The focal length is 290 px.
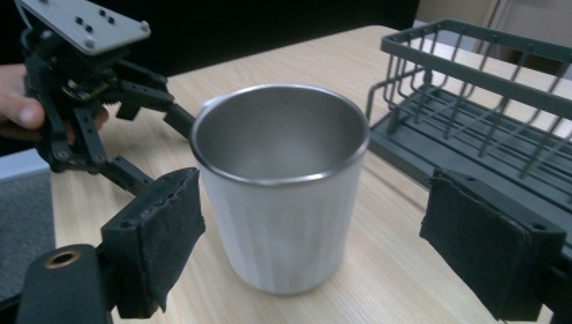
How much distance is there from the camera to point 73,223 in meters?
0.228

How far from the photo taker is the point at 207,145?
15.1cm

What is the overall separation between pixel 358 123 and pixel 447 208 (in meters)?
0.073

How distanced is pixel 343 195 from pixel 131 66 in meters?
0.241

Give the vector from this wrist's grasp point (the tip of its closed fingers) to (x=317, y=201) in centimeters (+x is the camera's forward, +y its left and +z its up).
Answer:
(0.9, -0.5, -1.0)

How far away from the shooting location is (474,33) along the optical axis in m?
0.251

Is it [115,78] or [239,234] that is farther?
[115,78]

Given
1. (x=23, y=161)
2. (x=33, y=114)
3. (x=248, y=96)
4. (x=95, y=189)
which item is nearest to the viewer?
(x=248, y=96)

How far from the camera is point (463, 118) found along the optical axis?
0.261 m

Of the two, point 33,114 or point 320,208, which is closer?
point 320,208

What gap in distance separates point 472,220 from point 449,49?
521 mm

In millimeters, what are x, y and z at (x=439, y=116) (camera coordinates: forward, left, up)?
(269, -142, 42)

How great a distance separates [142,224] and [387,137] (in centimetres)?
25.0

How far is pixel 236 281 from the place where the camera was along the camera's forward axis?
0.190m

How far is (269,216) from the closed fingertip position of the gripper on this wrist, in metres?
0.025

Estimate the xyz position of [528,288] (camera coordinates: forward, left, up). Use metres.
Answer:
(0.064, -0.054, -0.028)

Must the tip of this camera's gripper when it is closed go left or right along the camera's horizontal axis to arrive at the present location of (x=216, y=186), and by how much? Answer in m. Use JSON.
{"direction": "left", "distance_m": 0.038}

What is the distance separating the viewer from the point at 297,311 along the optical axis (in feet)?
0.571

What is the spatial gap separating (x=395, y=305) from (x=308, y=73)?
1.096 ft

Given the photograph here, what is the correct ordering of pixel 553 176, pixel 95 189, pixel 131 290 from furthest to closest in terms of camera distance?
pixel 95 189 > pixel 553 176 > pixel 131 290

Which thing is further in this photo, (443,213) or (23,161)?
(23,161)

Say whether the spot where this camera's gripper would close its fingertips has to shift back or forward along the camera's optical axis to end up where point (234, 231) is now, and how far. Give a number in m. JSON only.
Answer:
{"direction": "forward", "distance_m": 0.030}

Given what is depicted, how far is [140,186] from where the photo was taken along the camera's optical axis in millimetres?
229

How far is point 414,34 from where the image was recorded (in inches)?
9.63

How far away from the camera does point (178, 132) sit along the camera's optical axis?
1.055ft

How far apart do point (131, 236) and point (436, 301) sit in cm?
18.2

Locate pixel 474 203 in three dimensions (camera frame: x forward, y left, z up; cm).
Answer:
(7.5, -4.8, -1.1)
